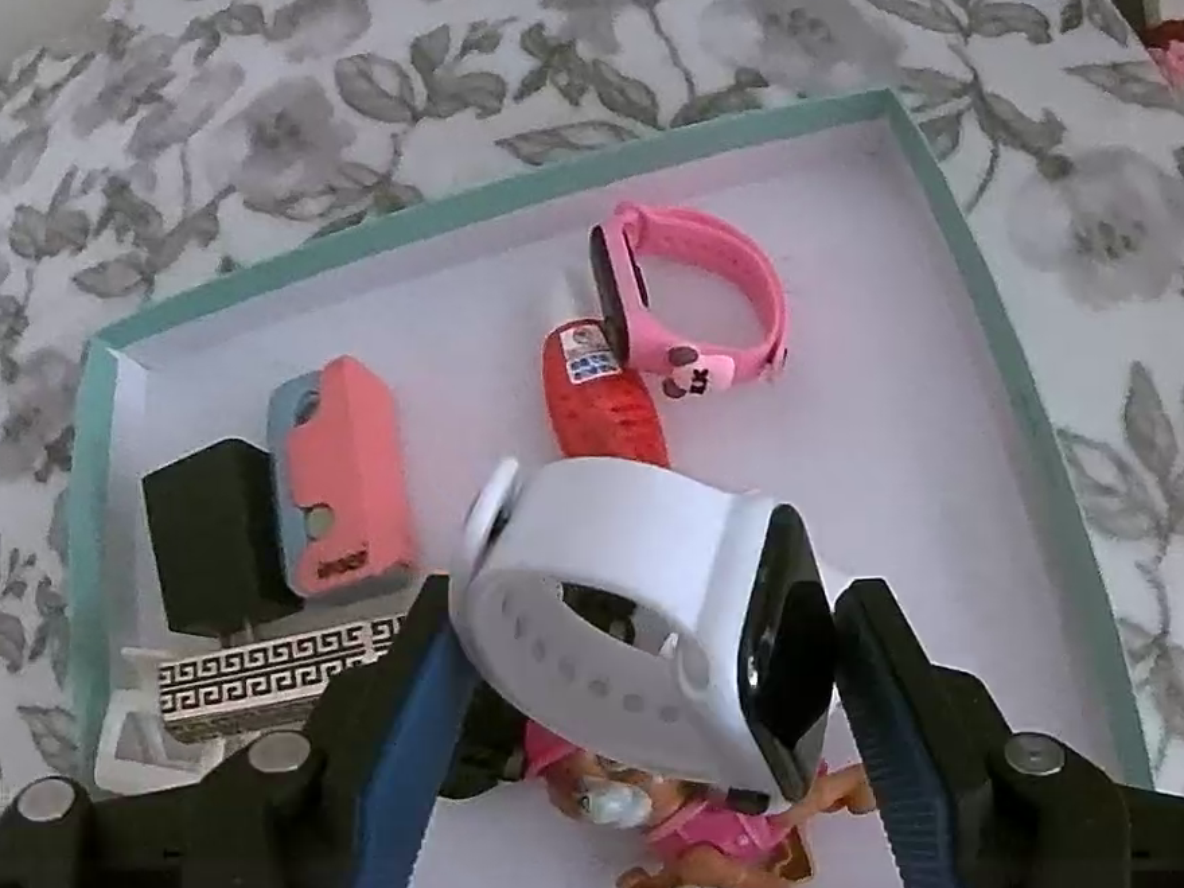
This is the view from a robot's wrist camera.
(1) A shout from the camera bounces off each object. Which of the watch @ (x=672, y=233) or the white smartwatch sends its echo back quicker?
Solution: The white smartwatch
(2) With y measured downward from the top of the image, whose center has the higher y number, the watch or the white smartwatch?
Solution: The white smartwatch
